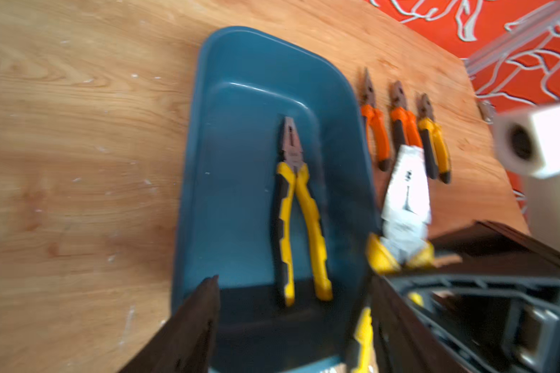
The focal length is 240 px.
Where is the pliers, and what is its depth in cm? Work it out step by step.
Location: (372, 115)
Endpoints: (364, 79), (384, 171)
Size in pixels = √((384 - 364)² + (171 - 79)²) = 94 px
Actual size ≈ 13.7 cm
Depth = focal length × actual size / size in pixels = 240 × 13.7 / 94 = 35.0 cm
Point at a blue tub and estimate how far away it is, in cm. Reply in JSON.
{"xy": [262, 81], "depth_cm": 26.8}
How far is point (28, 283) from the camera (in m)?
0.144
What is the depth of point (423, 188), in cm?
14.8
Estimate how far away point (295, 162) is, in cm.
24.8
